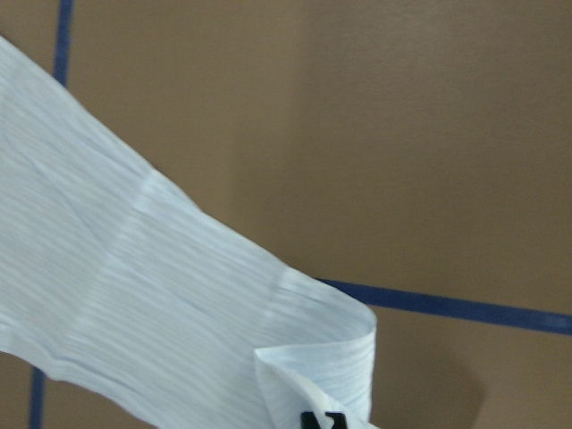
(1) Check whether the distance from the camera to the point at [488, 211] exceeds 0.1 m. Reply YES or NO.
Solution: YES.
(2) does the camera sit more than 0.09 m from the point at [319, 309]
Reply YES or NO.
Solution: YES.
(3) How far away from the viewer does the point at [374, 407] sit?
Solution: I'd say 0.216 m.
